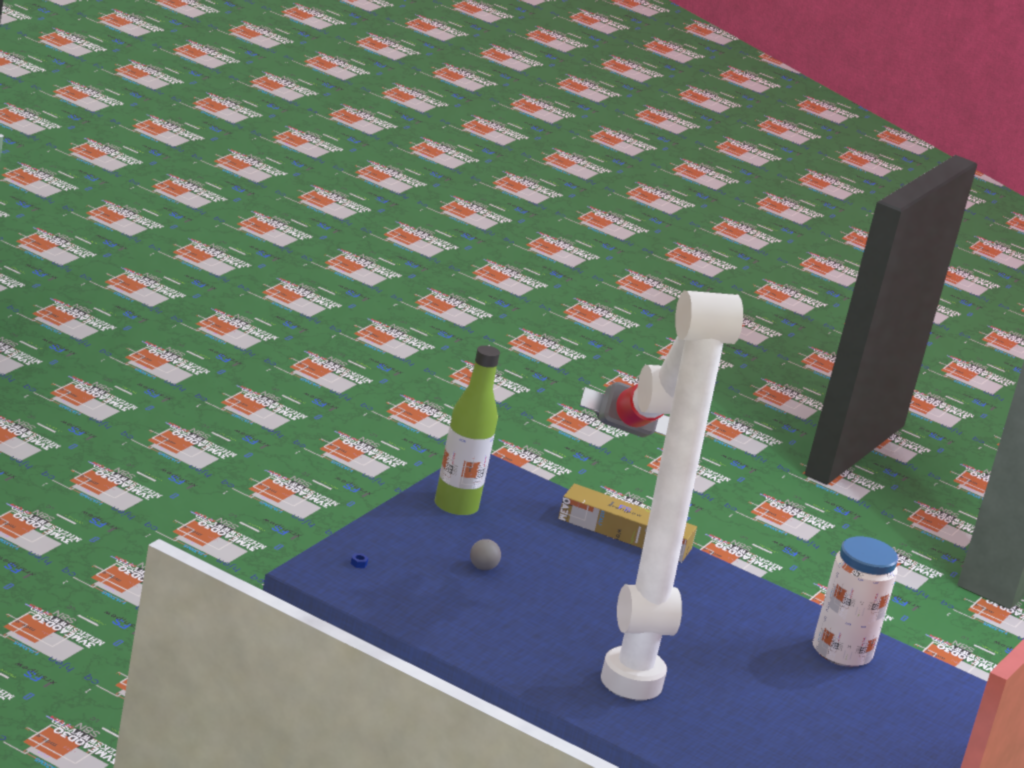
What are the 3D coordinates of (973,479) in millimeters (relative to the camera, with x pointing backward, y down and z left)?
(-5844, 183, -886)

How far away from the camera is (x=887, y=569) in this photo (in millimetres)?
3814

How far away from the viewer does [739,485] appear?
5.637 metres

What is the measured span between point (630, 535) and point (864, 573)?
0.369 metres

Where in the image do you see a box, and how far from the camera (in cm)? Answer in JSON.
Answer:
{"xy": [613, 517], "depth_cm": 404.5}

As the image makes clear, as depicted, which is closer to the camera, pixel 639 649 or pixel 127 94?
pixel 639 649

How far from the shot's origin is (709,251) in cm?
658.5

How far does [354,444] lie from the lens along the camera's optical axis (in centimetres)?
549.3

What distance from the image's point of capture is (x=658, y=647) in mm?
3703

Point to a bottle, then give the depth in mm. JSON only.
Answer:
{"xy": [470, 439], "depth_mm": 3983}

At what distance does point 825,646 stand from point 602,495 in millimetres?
395

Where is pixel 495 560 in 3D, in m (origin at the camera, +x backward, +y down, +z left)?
(-3.898, 0.226, 0.021)

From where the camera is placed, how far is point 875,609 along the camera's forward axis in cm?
383.5

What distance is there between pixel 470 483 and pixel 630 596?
16.67 inches

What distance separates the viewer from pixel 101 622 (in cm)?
480.6

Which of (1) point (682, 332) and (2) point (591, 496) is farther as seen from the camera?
(2) point (591, 496)

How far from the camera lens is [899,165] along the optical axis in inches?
286.02

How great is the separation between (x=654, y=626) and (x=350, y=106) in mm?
3438

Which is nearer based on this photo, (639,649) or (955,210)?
(639,649)
